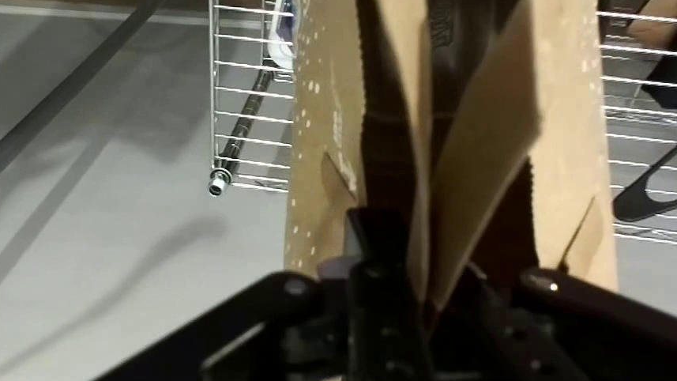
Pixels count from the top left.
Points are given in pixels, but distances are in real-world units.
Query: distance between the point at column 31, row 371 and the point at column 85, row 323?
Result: 80 mm.
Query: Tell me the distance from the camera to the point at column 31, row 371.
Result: 607 mm.
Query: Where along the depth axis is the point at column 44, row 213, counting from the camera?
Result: 827 mm.
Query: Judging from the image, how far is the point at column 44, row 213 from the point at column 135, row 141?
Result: 233 mm.
